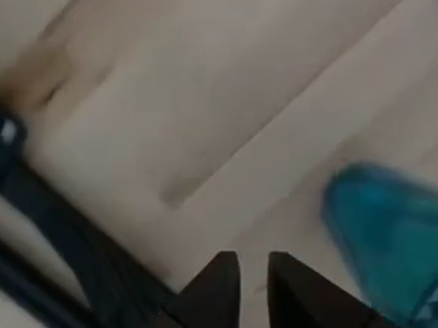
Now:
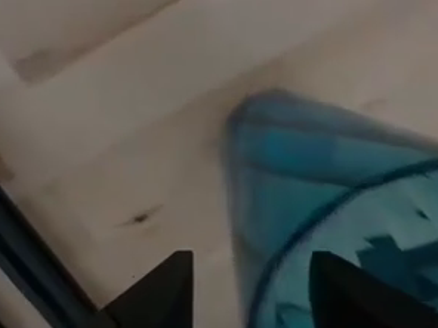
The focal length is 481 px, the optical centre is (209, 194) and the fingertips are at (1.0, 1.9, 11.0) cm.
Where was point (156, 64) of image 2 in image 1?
[263, 168]
